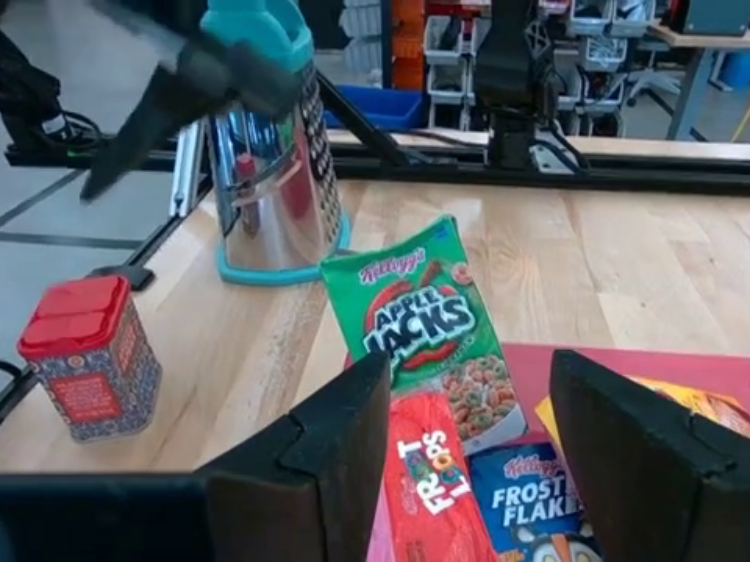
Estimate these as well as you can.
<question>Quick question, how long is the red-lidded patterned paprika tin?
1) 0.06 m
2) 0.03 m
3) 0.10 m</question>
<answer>3)</answer>
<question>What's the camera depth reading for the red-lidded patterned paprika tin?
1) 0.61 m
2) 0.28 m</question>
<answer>2)</answer>
